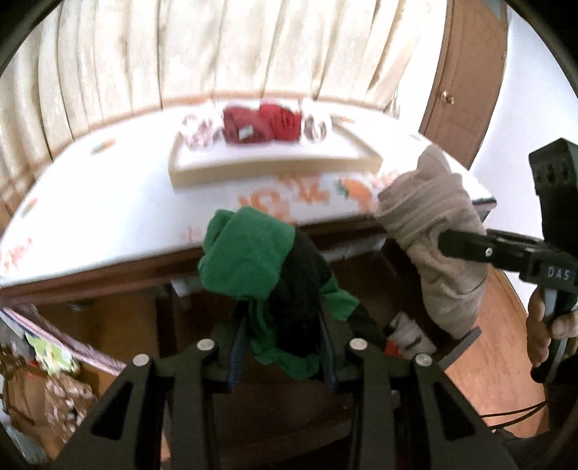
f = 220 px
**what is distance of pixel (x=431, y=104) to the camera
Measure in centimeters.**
77.5 cm

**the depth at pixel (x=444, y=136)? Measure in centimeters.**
95.6 cm

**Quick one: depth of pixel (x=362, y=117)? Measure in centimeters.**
58.7 cm

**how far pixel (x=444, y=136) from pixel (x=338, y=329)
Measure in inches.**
58.4 in

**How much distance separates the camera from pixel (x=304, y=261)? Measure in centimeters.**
10.3 cm

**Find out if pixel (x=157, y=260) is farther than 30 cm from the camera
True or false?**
false

